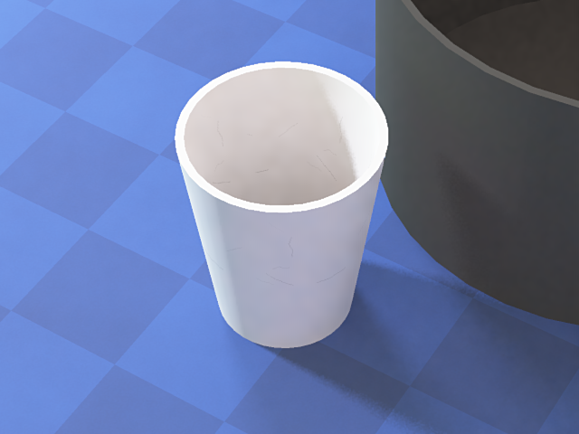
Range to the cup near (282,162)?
Somewhere near 63.6 cm.

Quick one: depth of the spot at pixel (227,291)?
The spot at pixel (227,291) sits about 61.6 cm away.

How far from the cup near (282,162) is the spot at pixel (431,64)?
That's roughly 7.7 cm.

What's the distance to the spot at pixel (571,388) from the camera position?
About 61.8 cm from the camera.

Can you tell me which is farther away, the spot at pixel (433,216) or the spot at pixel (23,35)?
That's the spot at pixel (23,35).

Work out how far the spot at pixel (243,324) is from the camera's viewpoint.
About 62.7 cm.

